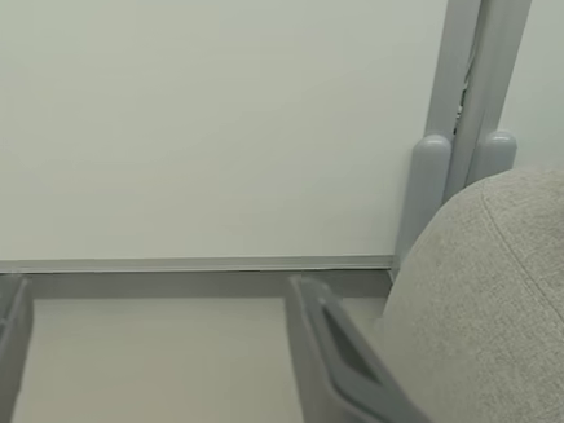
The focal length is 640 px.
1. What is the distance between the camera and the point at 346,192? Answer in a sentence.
The point at 346,192 is at a depth of 77.4 cm.
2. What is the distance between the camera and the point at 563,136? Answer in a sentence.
The point at 563,136 is at a depth of 76.6 cm.
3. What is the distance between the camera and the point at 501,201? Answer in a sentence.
The point at 501,201 is at a depth of 44.8 cm.
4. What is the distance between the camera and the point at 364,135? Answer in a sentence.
The point at 364,135 is at a depth of 74.1 cm.
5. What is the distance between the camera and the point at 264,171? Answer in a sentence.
The point at 264,171 is at a depth of 74.9 cm.
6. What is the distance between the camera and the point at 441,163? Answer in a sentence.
The point at 441,163 is at a depth of 75.1 cm.
